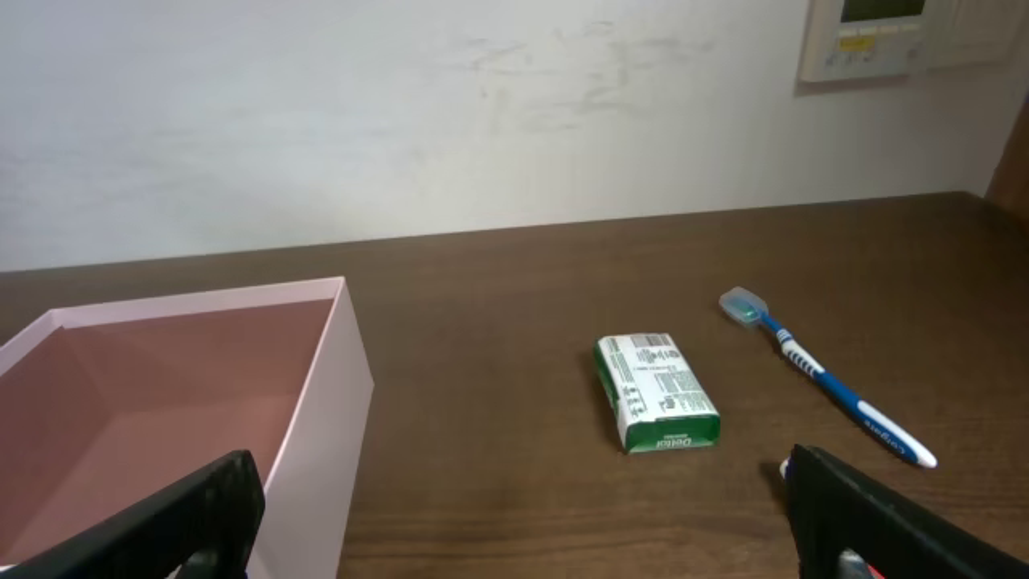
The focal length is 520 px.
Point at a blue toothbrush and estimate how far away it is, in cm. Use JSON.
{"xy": [820, 378], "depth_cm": 34.5}
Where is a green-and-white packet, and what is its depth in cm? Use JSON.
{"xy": [655, 391], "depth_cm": 31.9}
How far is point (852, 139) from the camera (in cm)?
59.9
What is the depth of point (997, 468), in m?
0.29
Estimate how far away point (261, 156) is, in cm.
57.8
